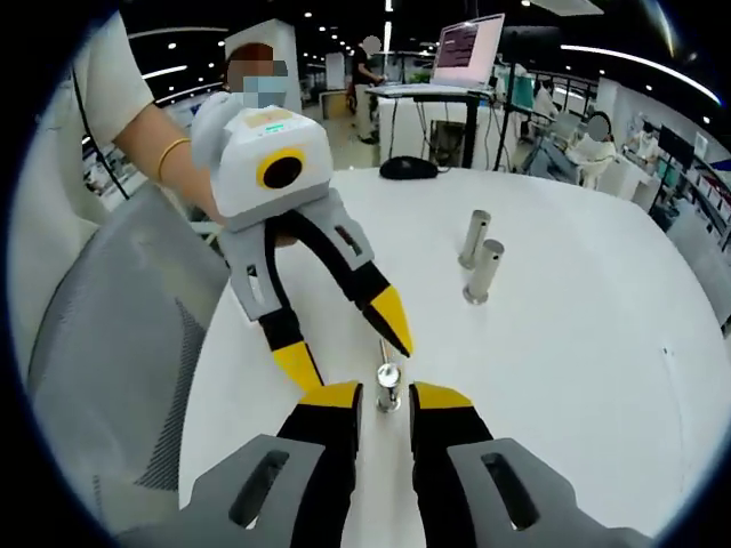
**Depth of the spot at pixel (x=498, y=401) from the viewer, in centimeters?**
15.7 centimeters

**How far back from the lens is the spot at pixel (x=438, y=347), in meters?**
0.195 meters

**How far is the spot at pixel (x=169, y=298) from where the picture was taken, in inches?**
7.7 inches

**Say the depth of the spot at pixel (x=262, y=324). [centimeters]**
12.9 centimeters

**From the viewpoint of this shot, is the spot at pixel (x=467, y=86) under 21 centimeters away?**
no

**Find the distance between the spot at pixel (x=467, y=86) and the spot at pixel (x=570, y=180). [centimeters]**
166.8 centimeters

